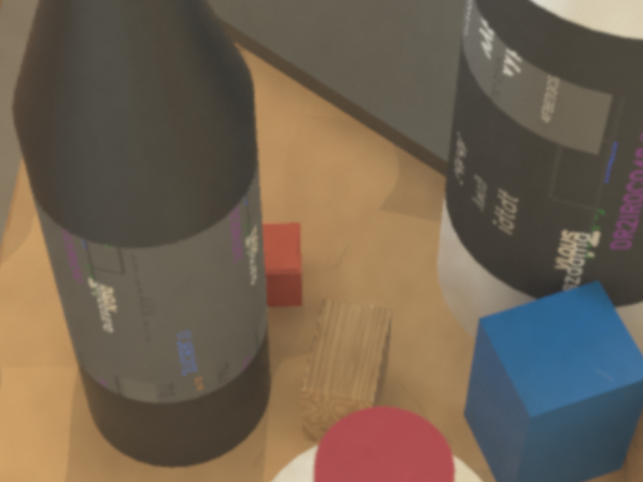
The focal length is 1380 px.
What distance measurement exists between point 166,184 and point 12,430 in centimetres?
15.2

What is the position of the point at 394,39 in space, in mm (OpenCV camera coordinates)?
(29, -79, 539)

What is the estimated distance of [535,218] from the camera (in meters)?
0.399

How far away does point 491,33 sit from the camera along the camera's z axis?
0.365 m

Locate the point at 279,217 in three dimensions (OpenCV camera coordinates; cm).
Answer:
(-1.5, -0.9, 49.7)

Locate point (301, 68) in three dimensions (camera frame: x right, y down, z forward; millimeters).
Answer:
(-8, -66, 530)

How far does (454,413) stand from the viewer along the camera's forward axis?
44.8 cm

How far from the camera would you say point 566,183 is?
0.381 metres

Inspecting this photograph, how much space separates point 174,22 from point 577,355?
0.159 meters

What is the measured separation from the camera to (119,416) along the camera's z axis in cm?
41.8

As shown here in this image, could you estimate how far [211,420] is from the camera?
0.419m

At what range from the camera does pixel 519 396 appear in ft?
1.271

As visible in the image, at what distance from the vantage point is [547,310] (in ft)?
1.327

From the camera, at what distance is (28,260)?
0.486m
